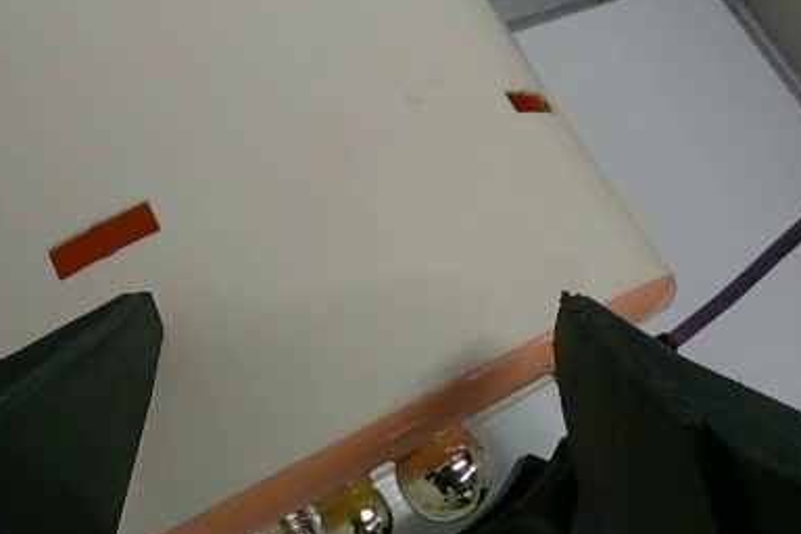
[INFO] lateral gap to the small round knob at pixel (445, 474) (mm): right 21
